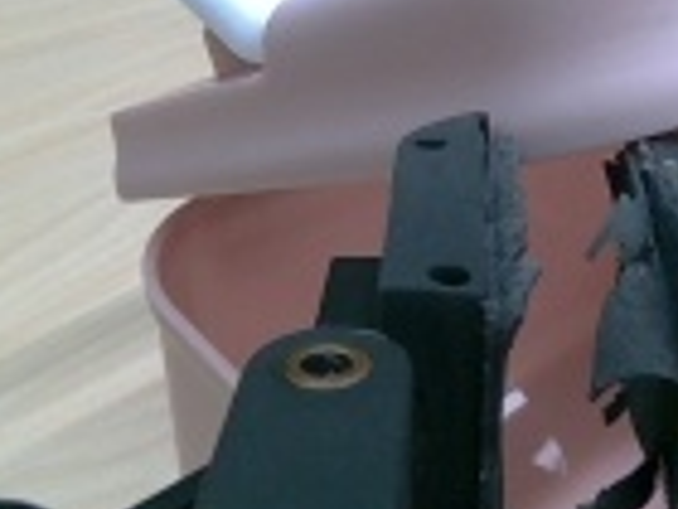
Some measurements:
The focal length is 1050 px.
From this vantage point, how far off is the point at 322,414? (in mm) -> 67
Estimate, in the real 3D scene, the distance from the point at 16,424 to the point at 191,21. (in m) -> 0.26
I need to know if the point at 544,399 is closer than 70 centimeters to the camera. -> yes
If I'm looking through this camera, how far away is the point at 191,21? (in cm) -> 55
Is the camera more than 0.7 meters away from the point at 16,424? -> no
